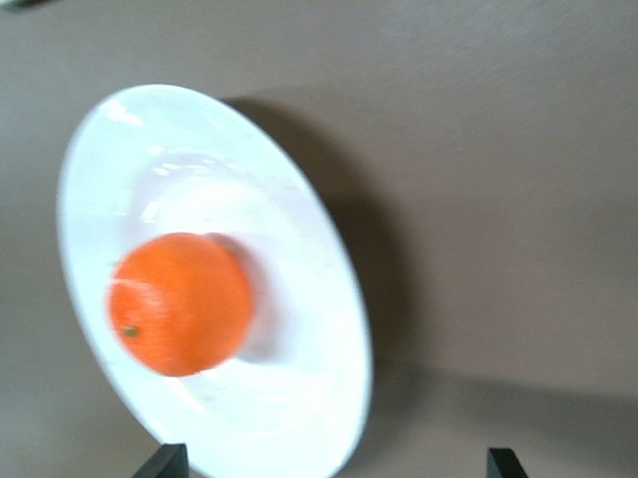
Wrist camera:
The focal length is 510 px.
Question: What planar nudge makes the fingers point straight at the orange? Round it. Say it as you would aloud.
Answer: left eight centimetres, up four centimetres

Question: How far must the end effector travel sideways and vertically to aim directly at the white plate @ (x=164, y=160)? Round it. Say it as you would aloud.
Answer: left ten centimetres, up eleven centimetres

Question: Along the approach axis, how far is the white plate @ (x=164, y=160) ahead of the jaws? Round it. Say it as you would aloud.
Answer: twelve centimetres

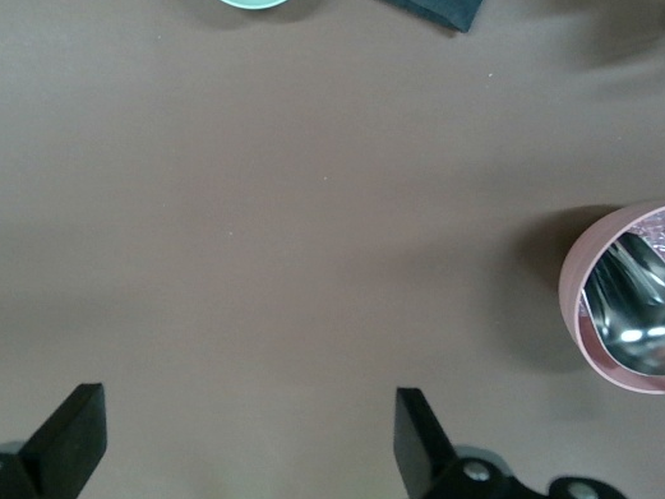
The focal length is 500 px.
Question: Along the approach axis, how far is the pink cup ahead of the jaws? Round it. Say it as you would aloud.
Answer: thirty centimetres

